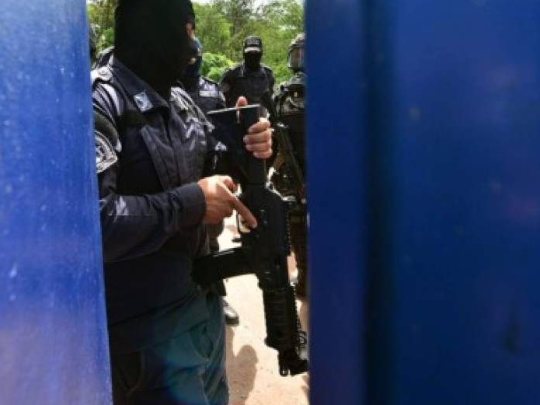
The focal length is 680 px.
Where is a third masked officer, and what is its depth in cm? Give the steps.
Pixel: (249, 75)
Edge pixels: (231, 106), (260, 39)
Span in pixels = √((260 − 231)² + (106 − 39)²) = 73 px
True span ≈ 52.9 cm
Depth = focal length × true span / span in pixels = 680 × 52.9 / 73 = 492.8 cm
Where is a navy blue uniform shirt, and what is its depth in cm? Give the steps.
Pixel: (149, 205)
Edge pixels: (139, 78), (154, 343)
Span in pixels = √((154 − 139)² + (343 − 78)²) = 265 px
True span ≈ 65.0 cm
Depth = focal length × true span / span in pixels = 680 × 65.0 / 265 = 166.8 cm
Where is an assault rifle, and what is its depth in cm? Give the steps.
Pixel: (259, 244)
Edge pixels: (228, 109), (287, 374)
Span in pixels = √((287 − 228)² + (374 − 109)²) = 271 px
True span ≈ 75.7 cm
Depth = focal length × true span / span in pixels = 680 × 75.7 / 271 = 189.9 cm
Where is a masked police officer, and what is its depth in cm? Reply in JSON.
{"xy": [161, 211], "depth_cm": 161.6}
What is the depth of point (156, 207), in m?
1.614
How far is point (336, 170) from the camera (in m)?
0.718
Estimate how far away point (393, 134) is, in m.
0.688
